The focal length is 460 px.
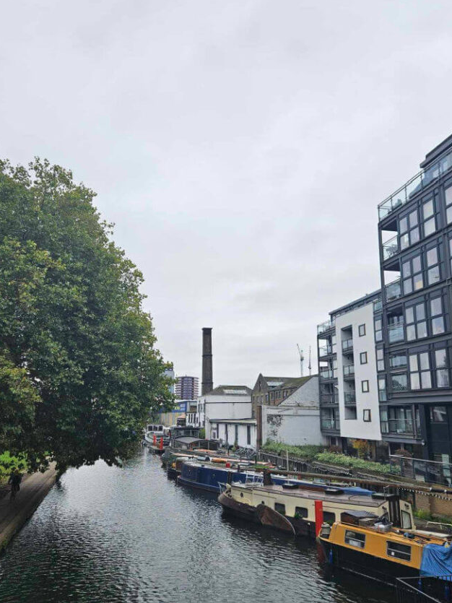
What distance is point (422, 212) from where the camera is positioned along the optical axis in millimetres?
34030

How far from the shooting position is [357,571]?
20.7 metres

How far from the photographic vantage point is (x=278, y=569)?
21.7m

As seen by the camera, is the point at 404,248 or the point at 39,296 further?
the point at 404,248

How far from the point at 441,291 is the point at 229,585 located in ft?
74.4

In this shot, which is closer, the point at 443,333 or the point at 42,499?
the point at 443,333

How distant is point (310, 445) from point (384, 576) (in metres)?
42.7

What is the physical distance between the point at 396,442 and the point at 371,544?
26553mm

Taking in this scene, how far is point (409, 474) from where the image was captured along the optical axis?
31.2 meters

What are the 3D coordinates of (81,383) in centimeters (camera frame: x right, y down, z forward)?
(-693, 395, 2187)

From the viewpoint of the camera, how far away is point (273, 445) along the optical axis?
60.0 metres

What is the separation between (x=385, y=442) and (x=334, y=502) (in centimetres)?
2383

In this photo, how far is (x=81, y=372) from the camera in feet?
74.8

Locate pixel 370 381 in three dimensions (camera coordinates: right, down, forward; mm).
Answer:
(15639, 8731, 49509)

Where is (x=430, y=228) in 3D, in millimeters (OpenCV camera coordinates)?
(14691, -5214, 32883)

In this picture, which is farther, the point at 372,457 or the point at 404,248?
the point at 372,457

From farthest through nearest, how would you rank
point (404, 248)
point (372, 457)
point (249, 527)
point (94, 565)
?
point (372, 457)
point (404, 248)
point (249, 527)
point (94, 565)

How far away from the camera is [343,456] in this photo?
4454 centimetres

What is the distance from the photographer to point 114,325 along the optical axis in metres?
25.1

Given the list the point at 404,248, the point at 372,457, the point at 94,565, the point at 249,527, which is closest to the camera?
the point at 94,565

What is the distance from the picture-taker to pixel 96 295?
82.5 feet

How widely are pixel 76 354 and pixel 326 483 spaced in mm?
24234

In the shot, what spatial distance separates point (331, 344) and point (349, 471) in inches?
977
